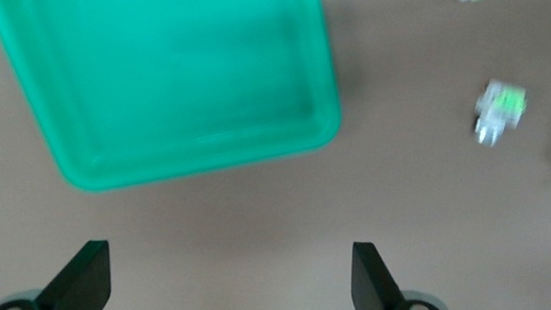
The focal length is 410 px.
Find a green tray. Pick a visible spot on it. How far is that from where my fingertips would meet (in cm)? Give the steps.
Where the fingertips would meet: pixel (232, 251), depth: about 16.4 cm
Green tray: pixel (166, 46), depth: about 45.2 cm
Forward = object depth - fingertip depth = 45.2 - 16.4 = 28.8 cm
Right of the fingertips: about -9.1 cm
Down from the fingertips: about -11.7 cm
Straight-line distance = sqrt(forward^2 + right^2 + down^2) = sqrt(28.8^2 + (-9.1)^2 + (-11.7)^2) = 32.4 cm
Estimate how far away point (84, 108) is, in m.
0.482
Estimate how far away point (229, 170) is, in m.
0.507
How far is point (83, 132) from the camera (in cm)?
49.2
